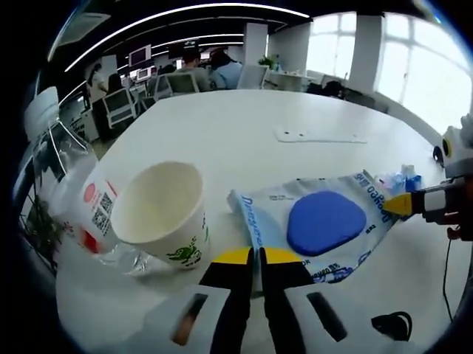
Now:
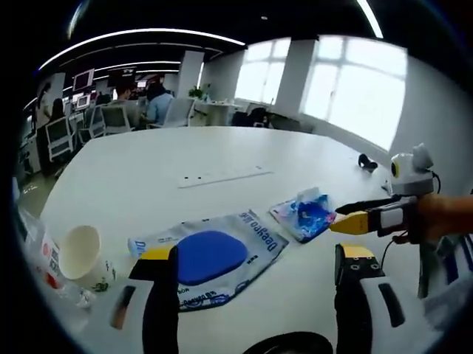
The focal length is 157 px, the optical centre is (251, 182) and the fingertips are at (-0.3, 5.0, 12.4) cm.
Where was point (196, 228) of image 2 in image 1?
[312, 188]
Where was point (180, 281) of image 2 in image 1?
[300, 250]
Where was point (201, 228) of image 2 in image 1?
[318, 188]
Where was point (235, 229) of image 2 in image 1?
[353, 193]
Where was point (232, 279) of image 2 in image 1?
[354, 250]
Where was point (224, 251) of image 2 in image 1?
[344, 217]
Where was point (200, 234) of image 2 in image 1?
[318, 194]
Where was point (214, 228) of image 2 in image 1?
[332, 190]
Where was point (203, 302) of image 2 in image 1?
[326, 277]
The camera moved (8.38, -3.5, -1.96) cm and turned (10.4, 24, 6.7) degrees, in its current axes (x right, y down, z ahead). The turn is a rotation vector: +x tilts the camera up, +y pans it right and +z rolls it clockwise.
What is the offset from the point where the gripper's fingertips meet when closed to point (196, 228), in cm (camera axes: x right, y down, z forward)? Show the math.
Same point in image 1: (312, 188)
Lens distortion: too large to triangulate
Depth by eye ≈ 22.7 cm
Right of the camera ≈ -8.7 cm
Down from the camera ≈ 7.3 cm
From the fingertips = (right, down, depth) - fingertips = (-8.7, 7.3, 22.7) - (-0.3, 5.0, 12.4) = (-8.4, 2.3, 10.3) cm
Between the fingers? no
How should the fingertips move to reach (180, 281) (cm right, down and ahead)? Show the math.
Same point in image 1: (300, 250)
Lens distortion: too large to triangulate
Depth by eye ≈ 15.0 cm
Right of the camera ≈ -8.8 cm
Down from the camera ≈ 12.2 cm
From the fingertips = (right, down, depth) - fingertips = (-8.8, 12.2, 15.0) - (-0.3, 5.0, 12.4) = (-8.5, 7.2, 2.6) cm
Between the fingers? no
